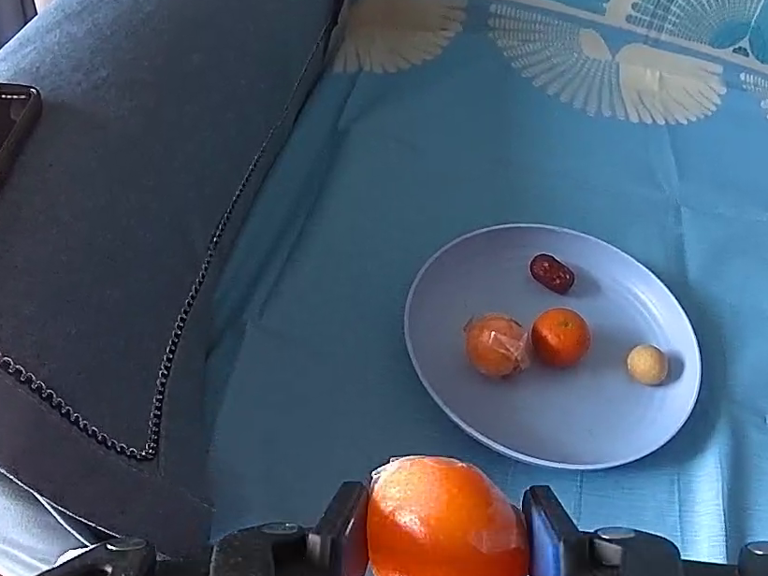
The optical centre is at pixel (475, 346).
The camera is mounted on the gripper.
Q: I need the 3D location of the red date in the camera's coordinate frame (x right, y forward, z up). What is it in cm?
A: (6.9, 47.4, 4.2)
